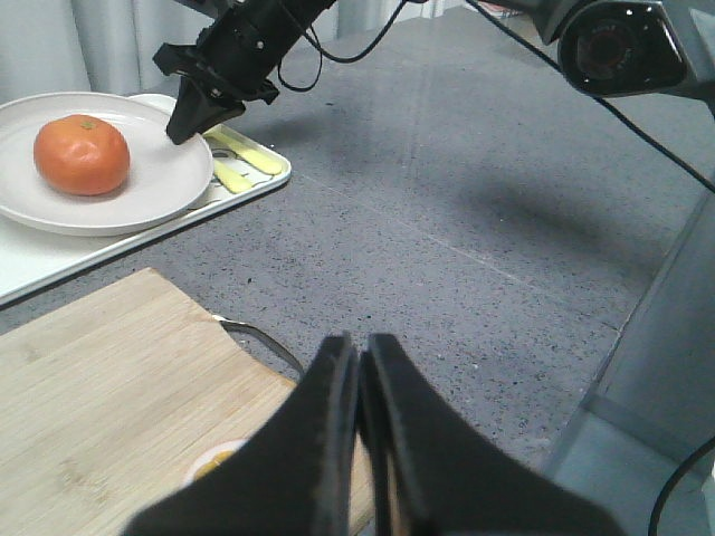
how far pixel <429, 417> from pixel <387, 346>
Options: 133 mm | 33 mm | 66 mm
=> 33 mm
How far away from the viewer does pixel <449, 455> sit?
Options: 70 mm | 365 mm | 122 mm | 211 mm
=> 70 mm
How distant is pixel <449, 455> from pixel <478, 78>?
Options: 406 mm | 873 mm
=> 873 mm
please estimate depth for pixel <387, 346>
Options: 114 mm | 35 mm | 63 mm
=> 114 mm
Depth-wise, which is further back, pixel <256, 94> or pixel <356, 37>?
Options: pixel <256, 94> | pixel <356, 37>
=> pixel <356, 37>
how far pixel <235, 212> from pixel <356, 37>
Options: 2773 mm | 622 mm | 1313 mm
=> 622 mm
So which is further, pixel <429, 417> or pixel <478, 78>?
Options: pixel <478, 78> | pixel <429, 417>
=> pixel <478, 78>
